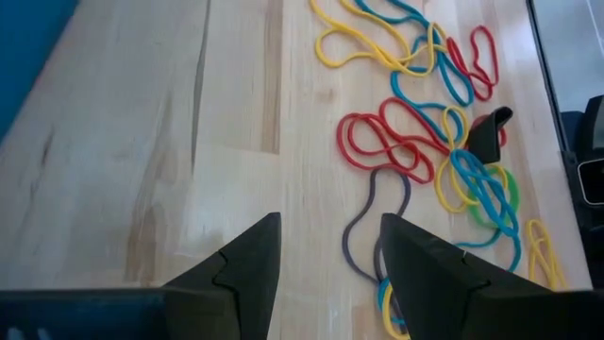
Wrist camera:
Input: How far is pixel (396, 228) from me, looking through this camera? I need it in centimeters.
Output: 9.1cm
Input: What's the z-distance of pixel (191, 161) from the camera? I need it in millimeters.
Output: 145mm
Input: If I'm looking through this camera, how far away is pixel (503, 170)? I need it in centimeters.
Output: 24.8cm
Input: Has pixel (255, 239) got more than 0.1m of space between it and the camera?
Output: nope
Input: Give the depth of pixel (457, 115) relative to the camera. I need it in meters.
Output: 0.245m
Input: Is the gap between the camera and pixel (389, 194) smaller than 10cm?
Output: nope
